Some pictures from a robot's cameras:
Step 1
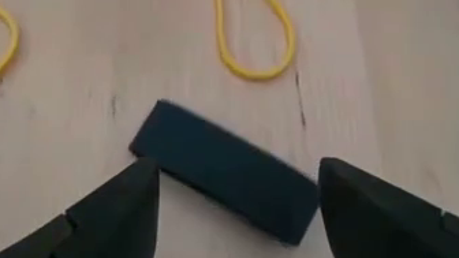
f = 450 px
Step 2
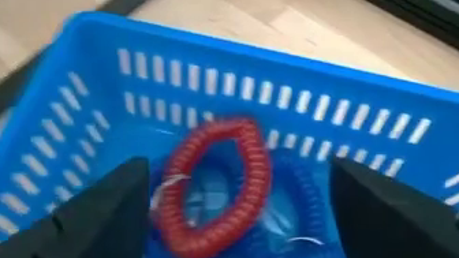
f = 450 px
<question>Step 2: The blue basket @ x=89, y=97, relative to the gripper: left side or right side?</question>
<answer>left</answer>
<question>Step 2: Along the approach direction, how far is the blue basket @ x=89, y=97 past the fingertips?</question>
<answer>2.7 in</answer>
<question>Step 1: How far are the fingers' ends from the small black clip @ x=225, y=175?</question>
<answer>1.0 in</answer>
